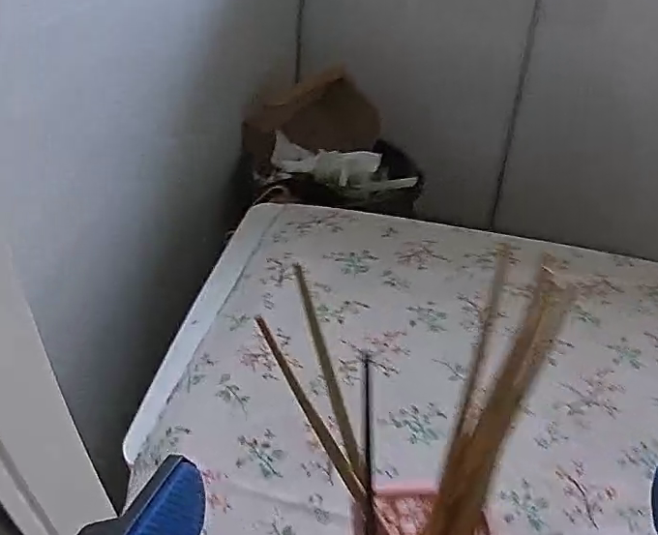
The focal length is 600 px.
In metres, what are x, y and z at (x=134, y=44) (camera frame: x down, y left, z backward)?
(-0.215, 0.194, -0.530)

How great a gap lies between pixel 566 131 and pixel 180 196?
2.181 ft

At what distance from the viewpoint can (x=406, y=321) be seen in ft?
1.83

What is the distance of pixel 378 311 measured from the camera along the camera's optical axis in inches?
22.30

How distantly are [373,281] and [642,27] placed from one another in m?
0.66

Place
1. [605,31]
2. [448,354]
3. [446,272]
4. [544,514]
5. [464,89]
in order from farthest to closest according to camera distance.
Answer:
1. [464,89]
2. [605,31]
3. [446,272]
4. [448,354]
5. [544,514]

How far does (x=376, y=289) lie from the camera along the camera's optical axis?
1.947ft

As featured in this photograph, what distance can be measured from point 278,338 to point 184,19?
0.37m

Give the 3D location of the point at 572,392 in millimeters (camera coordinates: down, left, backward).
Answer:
(110, -213, -488)

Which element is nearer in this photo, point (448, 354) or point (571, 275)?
point (448, 354)

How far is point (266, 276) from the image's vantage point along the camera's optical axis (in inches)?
23.43

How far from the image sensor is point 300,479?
16.40 inches

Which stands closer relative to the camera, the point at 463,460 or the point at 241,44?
the point at 463,460

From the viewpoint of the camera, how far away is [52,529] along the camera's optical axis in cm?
30.2

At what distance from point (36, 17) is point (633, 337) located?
61.1 centimetres

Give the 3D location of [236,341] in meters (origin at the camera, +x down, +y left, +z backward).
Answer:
(0.064, 0.081, -0.516)

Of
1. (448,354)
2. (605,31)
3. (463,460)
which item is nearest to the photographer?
(463,460)

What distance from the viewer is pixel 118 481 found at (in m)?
0.63

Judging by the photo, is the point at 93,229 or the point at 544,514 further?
the point at 93,229

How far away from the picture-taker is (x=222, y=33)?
2.352 feet

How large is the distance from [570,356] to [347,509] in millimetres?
265

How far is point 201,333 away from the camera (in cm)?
54.0

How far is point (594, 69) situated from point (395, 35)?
0.34 meters
